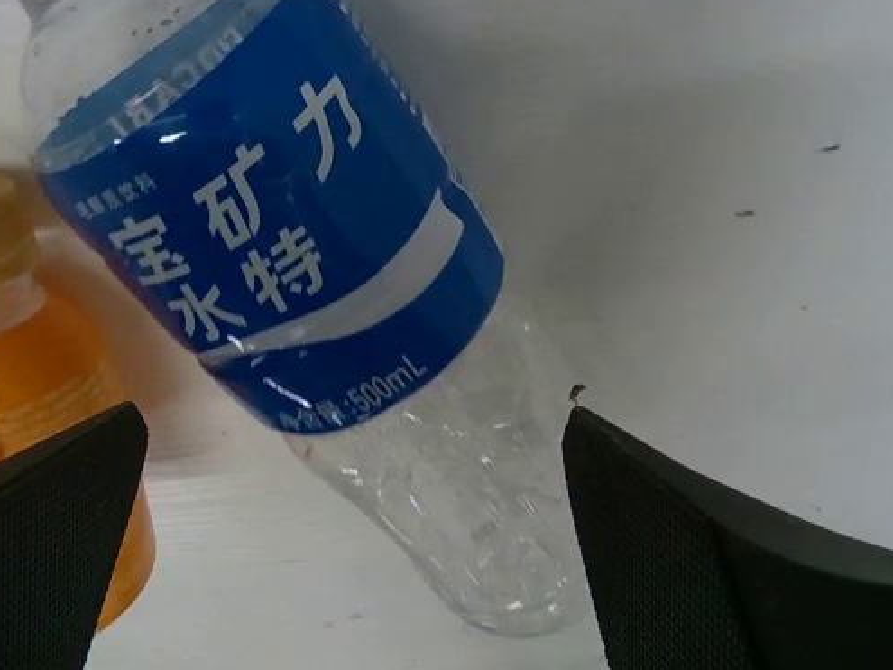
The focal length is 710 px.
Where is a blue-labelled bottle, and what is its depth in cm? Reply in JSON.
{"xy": [230, 145], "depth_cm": 10.1}
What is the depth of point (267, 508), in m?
0.260
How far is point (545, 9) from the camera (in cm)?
14.0
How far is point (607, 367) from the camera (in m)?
0.208
